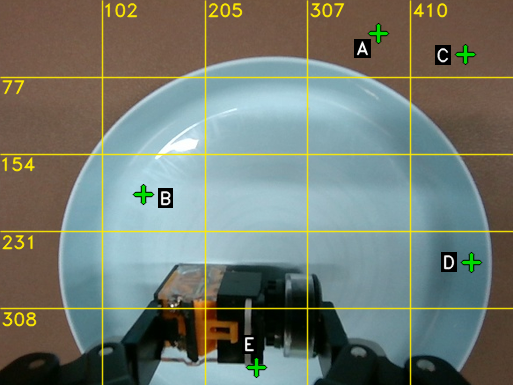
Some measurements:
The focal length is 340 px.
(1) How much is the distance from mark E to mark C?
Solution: around 176 millimetres
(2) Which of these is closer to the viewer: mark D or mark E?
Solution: mark D
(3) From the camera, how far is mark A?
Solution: around 149 millimetres
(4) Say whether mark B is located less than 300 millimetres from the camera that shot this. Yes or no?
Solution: yes
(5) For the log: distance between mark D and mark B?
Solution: around 149 millimetres
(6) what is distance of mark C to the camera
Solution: around 149 millimetres
